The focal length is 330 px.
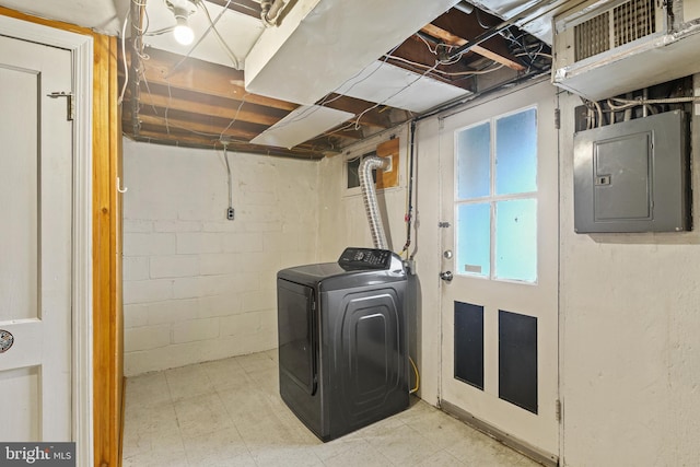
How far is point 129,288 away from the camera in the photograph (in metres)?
3.23

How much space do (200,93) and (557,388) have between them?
9.69 feet

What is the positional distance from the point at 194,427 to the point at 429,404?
1.75 meters

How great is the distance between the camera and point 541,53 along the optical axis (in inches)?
69.9

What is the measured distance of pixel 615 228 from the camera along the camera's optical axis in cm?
160

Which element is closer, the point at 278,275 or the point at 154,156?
the point at 278,275

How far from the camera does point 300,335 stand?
2361mm

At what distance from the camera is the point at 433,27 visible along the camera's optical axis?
1.61 metres

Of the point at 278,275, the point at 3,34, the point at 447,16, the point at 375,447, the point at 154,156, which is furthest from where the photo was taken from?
the point at 154,156

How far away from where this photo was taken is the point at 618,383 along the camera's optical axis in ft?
5.45

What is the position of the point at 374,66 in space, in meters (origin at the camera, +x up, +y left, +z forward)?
(0.93, -0.14, 1.86)

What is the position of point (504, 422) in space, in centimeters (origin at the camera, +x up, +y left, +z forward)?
(-121, -99, 214)

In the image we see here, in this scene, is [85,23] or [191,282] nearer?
[85,23]

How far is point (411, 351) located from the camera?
111 inches

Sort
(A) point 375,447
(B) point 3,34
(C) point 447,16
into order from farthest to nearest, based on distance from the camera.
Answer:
1. (A) point 375,447
2. (C) point 447,16
3. (B) point 3,34

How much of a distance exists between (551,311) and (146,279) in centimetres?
346

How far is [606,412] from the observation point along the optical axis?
1.70 m

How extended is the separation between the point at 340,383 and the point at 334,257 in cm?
181

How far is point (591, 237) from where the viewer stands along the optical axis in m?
1.76

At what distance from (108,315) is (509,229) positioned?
7.24ft

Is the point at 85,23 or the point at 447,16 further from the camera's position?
the point at 447,16

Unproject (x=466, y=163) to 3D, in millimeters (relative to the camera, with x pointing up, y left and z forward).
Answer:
(503, -837, 2404)

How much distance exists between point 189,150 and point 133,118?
910 millimetres
